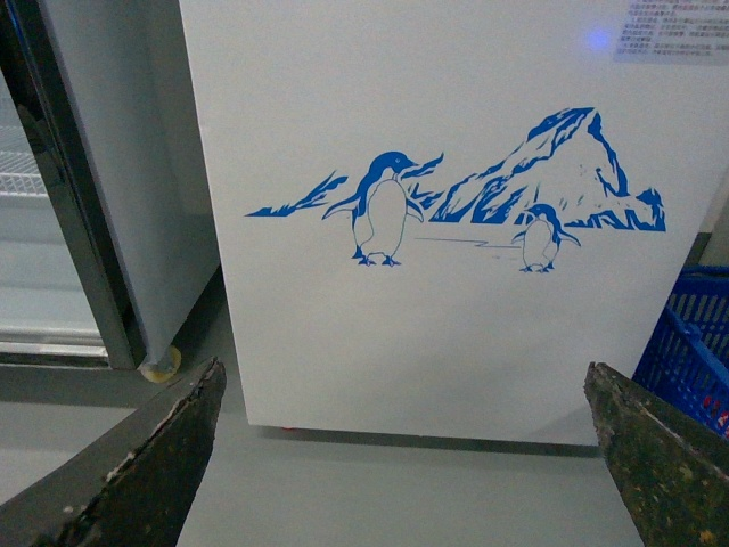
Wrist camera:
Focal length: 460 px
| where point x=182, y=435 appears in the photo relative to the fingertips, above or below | Below |
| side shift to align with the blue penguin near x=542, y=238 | Right 17.0 centimetres |
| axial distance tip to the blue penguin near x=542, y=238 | 33.4 centimetres |
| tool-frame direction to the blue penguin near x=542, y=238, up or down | Down |
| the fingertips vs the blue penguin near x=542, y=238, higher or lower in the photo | Lower |
